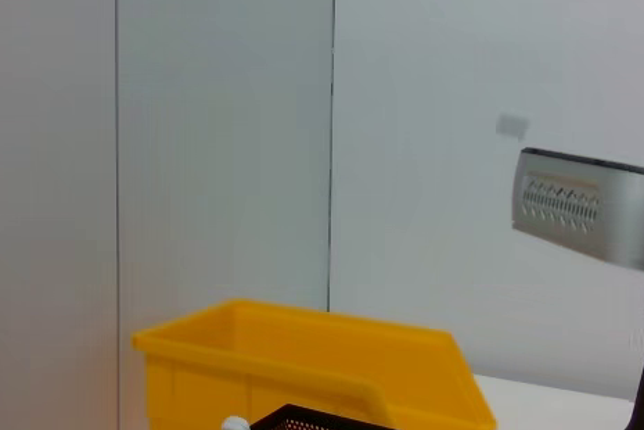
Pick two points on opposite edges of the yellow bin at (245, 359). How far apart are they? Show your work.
Physical size ≈ 23.5 cm
Edge pixels: (147, 403), (485, 403)
Size in pixels = 485 − 147 = 338 px
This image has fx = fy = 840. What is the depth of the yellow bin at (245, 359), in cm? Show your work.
Distance from the camera = focal length × physical size / size in pixels = 840 × 23.5 / 338 = 58.4 cm
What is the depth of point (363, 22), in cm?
95.7
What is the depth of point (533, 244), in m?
0.884
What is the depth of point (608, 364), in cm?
85.8
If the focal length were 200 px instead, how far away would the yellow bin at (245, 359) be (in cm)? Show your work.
Distance from the camera = focal length × physical size / size in pixels = 200 × 23.5 / 338 = 13.9 cm
